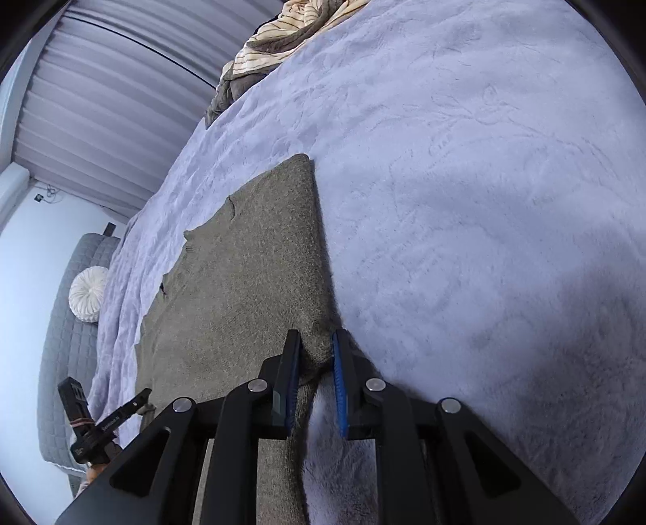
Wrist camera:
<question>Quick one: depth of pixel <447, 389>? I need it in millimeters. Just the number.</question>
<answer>65</answer>
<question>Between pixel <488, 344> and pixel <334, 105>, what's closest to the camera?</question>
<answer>pixel <488, 344></answer>
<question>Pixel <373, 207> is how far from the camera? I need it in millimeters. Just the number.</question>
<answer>115</answer>
